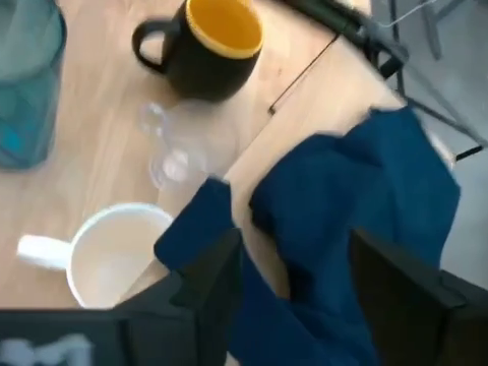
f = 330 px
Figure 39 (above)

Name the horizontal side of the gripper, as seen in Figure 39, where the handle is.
Left.
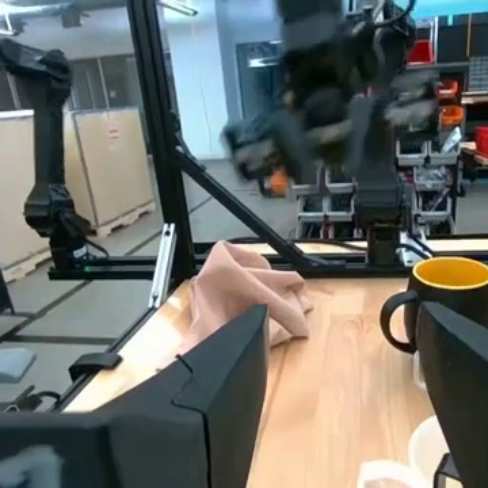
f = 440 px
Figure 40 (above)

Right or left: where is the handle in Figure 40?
Right.
